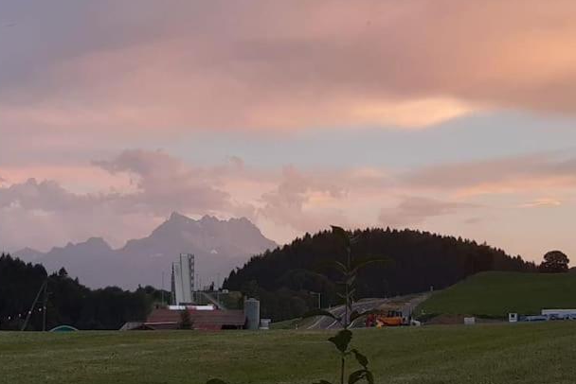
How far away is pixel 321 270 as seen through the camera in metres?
3.66

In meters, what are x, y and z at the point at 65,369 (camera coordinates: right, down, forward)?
(-6.00, 4.80, 24.28)

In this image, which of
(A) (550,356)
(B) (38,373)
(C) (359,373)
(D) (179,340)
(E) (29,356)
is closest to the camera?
(C) (359,373)

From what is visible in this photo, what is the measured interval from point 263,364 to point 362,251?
22169 mm

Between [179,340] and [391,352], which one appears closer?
[391,352]

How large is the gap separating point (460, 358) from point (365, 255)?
20.5 m

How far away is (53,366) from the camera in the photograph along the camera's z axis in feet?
82.0

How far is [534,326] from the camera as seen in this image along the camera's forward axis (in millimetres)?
35729

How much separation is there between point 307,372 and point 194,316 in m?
57.0

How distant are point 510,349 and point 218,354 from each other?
908 centimetres

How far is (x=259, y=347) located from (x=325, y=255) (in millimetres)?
26990

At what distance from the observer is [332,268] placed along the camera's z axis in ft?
11.4

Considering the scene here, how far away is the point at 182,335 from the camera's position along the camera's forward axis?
41.1 metres

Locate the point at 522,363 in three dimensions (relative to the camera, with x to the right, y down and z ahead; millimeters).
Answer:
(4843, 3558, 18861)

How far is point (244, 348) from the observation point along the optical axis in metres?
30.0

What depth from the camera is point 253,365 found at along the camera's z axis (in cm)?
2495

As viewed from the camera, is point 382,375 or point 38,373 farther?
point 38,373

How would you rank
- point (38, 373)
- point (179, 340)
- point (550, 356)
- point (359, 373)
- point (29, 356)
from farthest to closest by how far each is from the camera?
point (179, 340) > point (29, 356) > point (38, 373) > point (550, 356) > point (359, 373)

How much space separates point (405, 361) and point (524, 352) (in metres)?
3.14

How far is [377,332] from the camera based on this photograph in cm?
3727

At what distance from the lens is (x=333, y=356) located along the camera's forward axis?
1014 inches

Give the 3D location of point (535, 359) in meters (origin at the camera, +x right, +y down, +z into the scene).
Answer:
(5.23, 3.55, 19.28)
